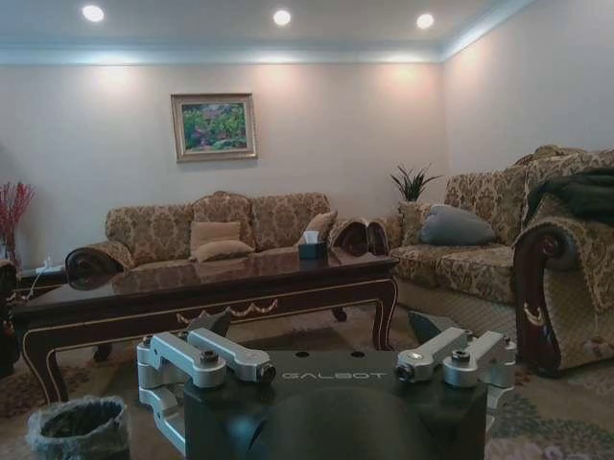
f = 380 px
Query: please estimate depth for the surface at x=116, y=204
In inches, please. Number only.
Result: 139.8
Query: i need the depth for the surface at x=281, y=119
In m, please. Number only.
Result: 3.888
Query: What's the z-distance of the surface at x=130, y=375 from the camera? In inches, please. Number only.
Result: 78.4
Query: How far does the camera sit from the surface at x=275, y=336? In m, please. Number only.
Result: 2.394
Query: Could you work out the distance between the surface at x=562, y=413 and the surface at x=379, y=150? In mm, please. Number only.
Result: 3230
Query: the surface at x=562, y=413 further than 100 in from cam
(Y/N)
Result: N
